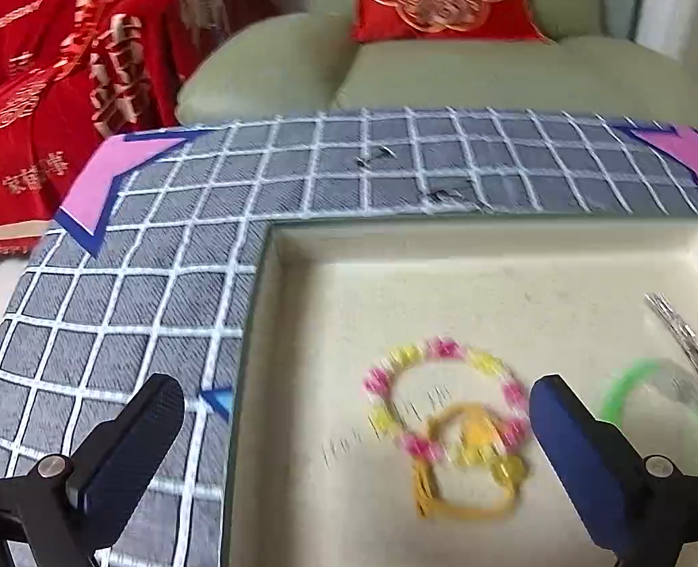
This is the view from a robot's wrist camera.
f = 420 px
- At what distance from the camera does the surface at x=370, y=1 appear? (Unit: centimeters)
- Maybe 72.1 centimeters.
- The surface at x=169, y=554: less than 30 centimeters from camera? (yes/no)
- yes
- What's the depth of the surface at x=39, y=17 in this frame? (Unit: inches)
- Roughly 35.8 inches from the viewpoint.
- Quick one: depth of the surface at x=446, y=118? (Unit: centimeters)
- Close to 33.5 centimeters.
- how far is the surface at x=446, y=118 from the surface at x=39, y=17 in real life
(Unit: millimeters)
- Estimated: 1490 millimeters.
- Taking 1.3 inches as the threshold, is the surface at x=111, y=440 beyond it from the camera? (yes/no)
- yes
